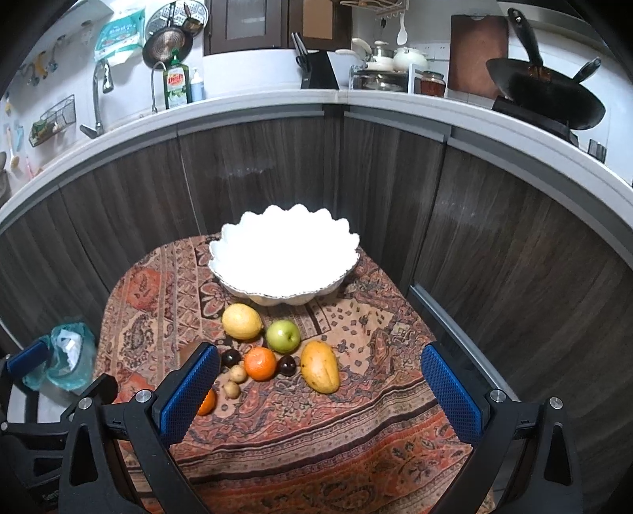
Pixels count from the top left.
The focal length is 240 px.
Going from the mango @ column 319, row 366 to the green apple @ column 282, row 334 in camera left/right, up/down and forward/back terms: 0.053 m left, 0.035 m up and 0.031 m forward.
Shifting the lemon @ column 242, row 324 onto where the mango @ column 319, row 366 is means going, along the camera's axes, 0.113 m right, 0.047 m down and 0.039 m back.
